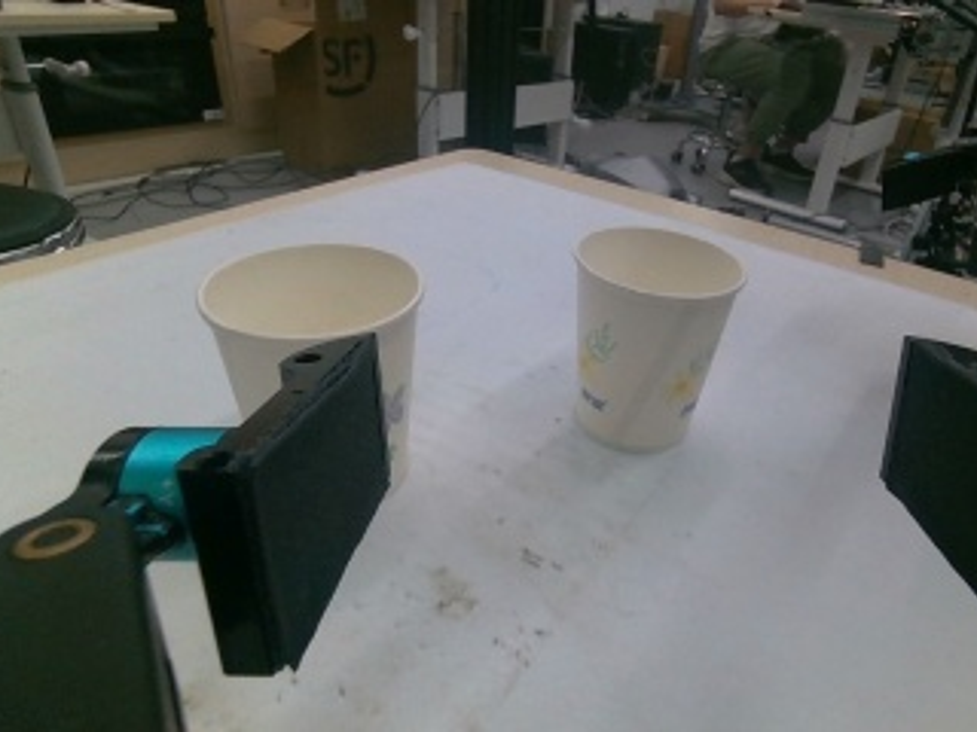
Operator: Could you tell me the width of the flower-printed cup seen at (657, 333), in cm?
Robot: Approximately 5.7 cm
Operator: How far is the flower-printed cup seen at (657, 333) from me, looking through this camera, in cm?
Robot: Approximately 25.3 cm
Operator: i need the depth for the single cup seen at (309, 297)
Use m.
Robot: Approximately 0.250 m
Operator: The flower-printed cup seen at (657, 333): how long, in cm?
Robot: Approximately 9.8 cm
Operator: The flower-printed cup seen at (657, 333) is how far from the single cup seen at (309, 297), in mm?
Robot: Approximately 133 mm
